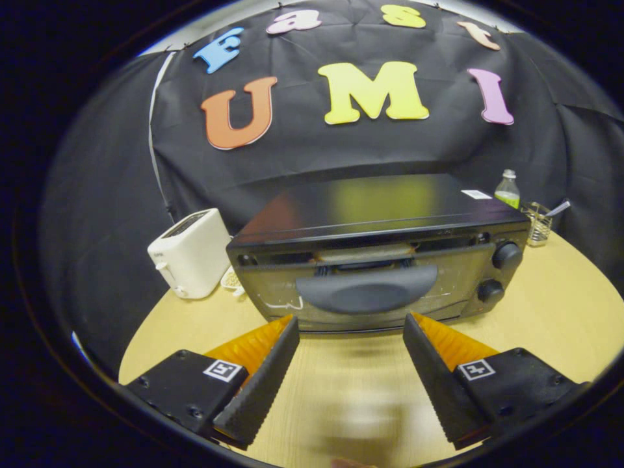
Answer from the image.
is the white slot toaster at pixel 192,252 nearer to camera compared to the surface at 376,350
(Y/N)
N.
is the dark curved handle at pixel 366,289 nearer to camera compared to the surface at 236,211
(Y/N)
Y.
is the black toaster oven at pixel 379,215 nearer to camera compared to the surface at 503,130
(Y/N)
Y.
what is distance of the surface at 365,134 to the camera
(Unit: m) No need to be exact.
0.57 meters.
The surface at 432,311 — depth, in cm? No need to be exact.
21 centimeters.
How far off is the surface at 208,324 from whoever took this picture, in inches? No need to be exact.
13 inches.
